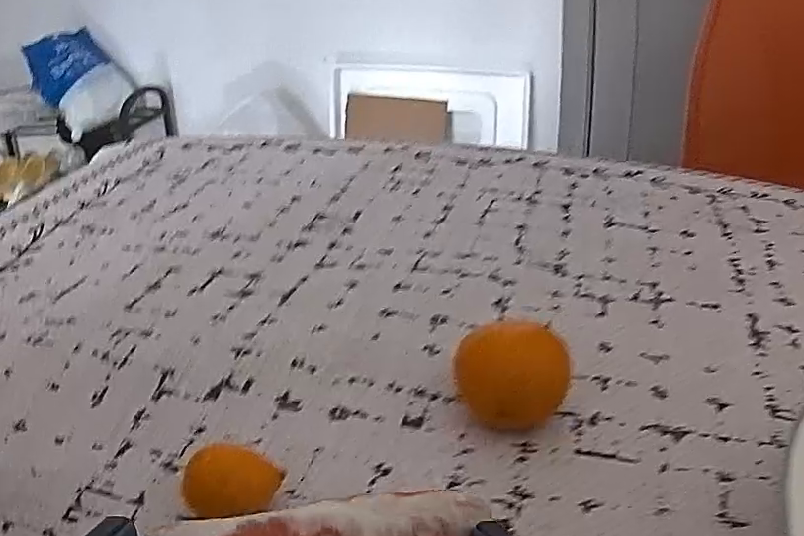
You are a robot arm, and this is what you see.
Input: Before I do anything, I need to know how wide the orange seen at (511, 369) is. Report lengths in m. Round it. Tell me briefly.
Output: The true width of the orange seen at (511, 369) is 0.04 m.
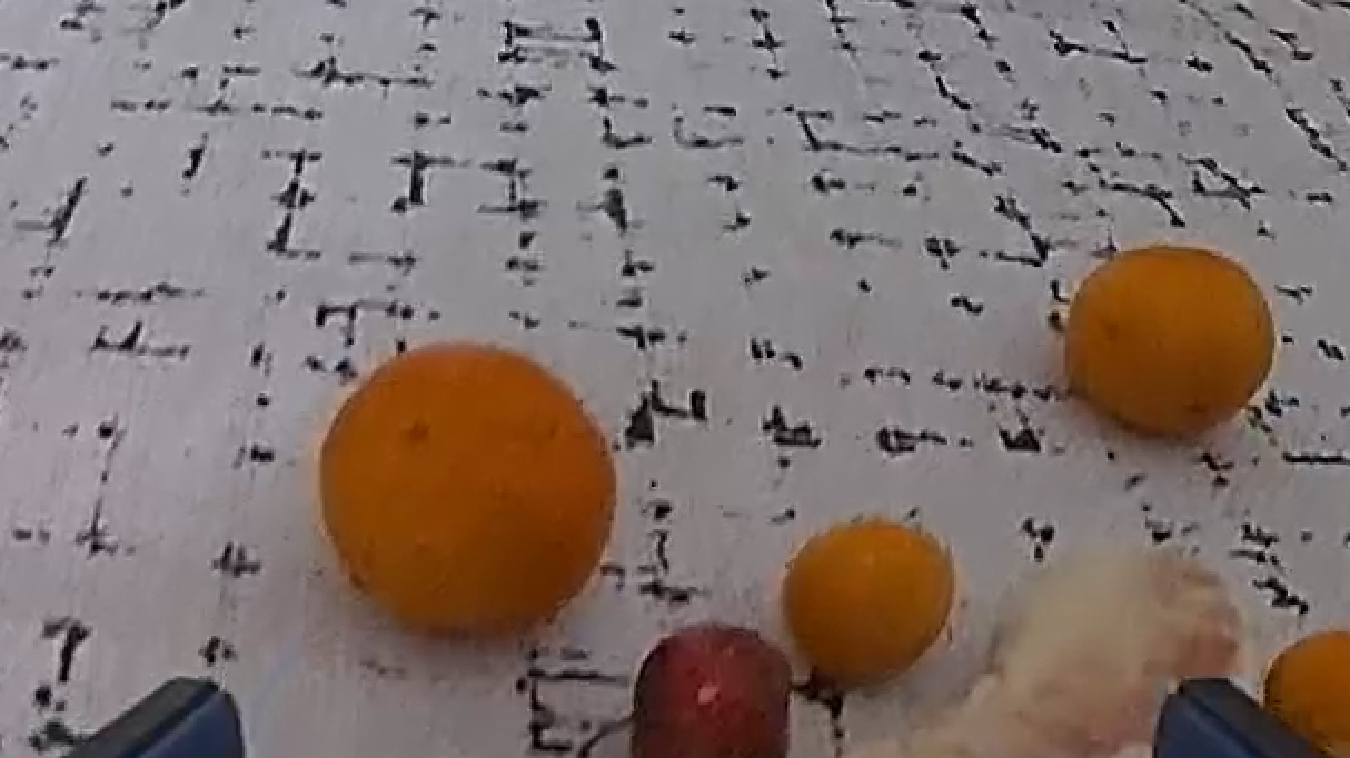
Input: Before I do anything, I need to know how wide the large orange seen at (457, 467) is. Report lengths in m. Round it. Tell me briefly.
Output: The true width of the large orange seen at (457, 467) is 0.04 m.
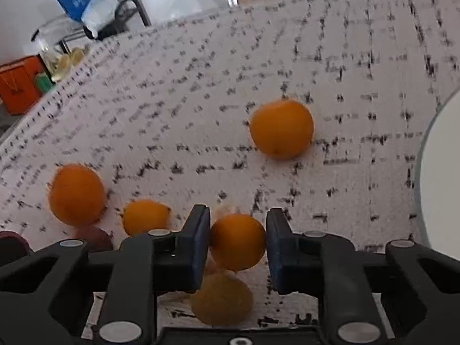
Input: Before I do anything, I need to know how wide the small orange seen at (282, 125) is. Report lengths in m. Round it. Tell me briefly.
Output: The true width of the small orange seen at (282, 125) is 0.04 m.
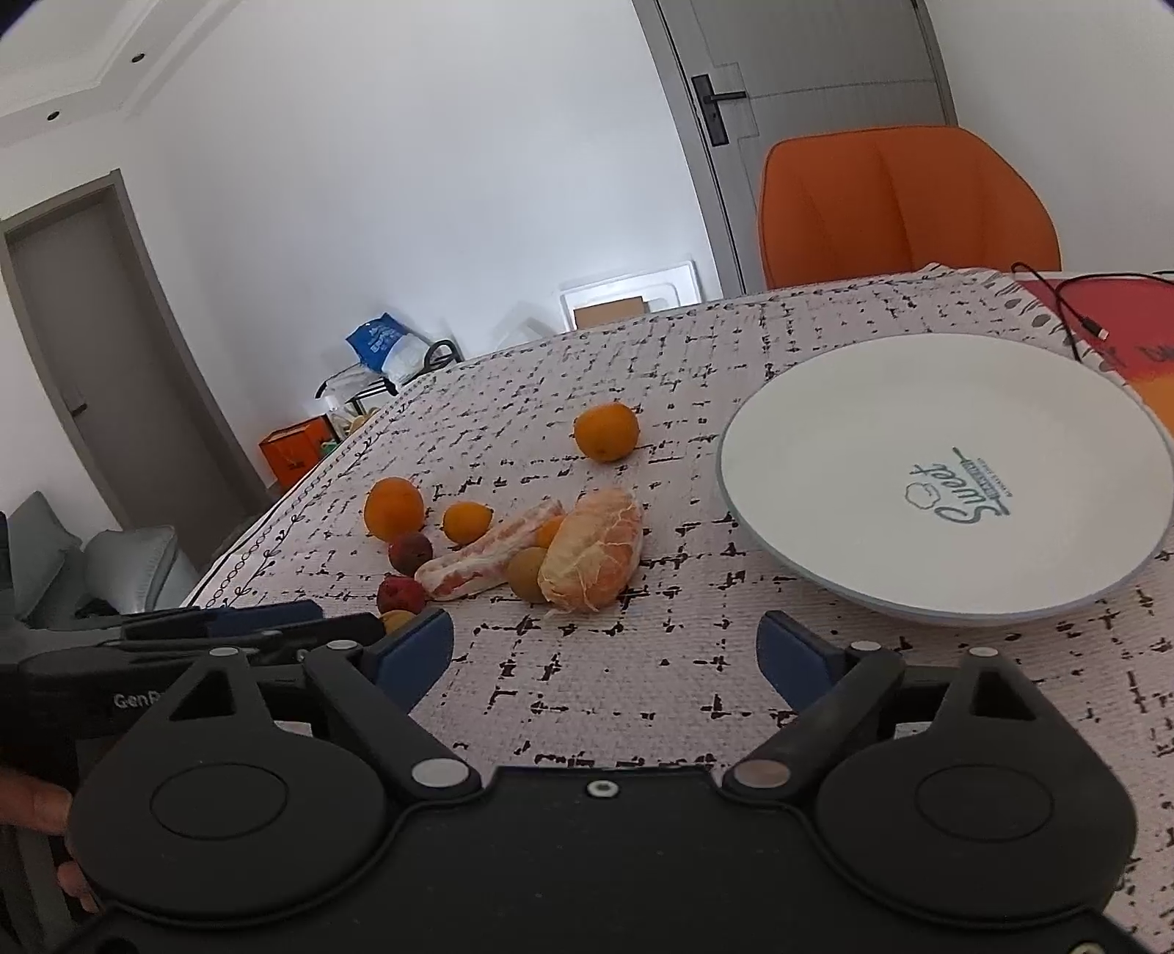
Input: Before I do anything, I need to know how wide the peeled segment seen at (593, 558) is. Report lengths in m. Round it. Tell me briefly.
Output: The true width of the peeled segment seen at (593, 558) is 0.04 m.
